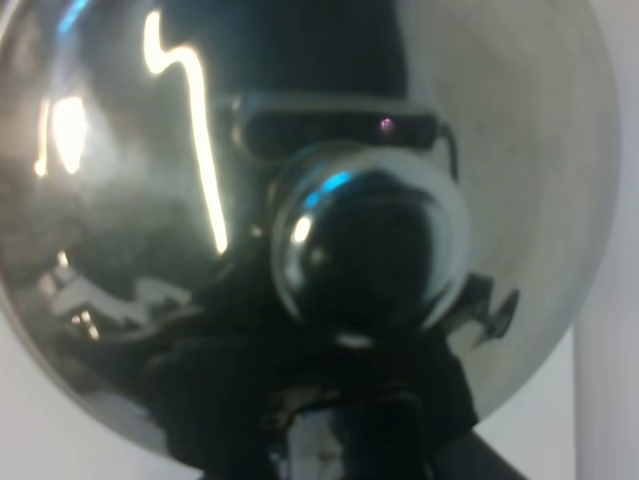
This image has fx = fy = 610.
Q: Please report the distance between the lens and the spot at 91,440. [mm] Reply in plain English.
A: It's 271 millimeters away.
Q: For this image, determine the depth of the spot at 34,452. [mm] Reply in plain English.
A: Estimated at 258 millimeters.
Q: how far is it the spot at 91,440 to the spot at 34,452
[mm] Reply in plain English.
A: Just about 23 millimeters.
